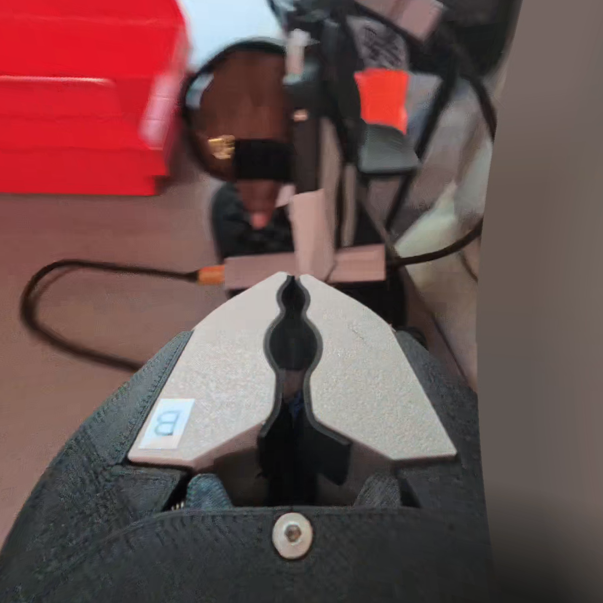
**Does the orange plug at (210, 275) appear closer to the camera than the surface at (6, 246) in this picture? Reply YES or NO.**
YES

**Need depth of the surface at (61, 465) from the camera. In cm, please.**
6 cm

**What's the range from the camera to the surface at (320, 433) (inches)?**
3 in

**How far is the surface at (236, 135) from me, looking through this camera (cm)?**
19 cm

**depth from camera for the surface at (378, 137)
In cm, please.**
42 cm

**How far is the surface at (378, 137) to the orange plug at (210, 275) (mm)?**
308 mm

